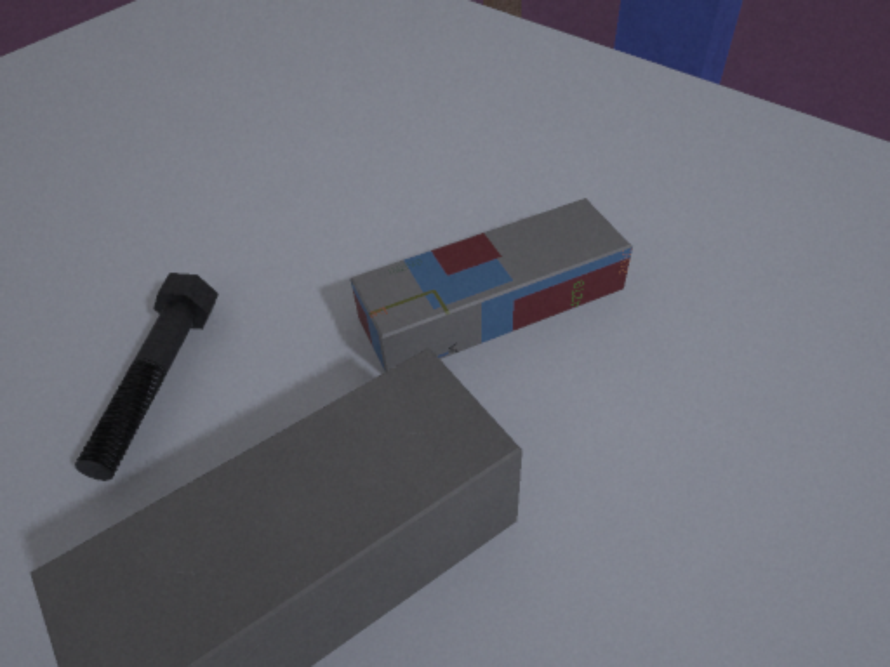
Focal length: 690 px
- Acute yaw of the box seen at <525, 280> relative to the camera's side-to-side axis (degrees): 24
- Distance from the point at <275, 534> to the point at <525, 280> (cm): 12
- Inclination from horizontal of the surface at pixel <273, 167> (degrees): 0
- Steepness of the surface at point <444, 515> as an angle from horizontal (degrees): 90
